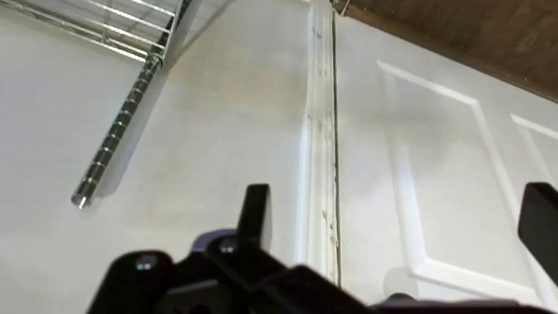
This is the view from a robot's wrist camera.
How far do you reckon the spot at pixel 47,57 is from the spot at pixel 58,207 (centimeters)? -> I'd say 25.6 centimeters.
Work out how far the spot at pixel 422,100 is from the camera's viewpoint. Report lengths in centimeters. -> The depth is 101.2 centimeters.
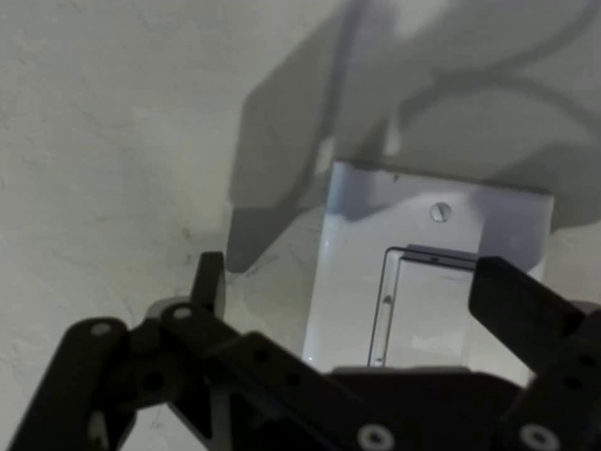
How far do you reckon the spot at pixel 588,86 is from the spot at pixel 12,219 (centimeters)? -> I'd say 22.2 centimeters.
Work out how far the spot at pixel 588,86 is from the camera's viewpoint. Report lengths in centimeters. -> The depth is 17.8 centimeters.
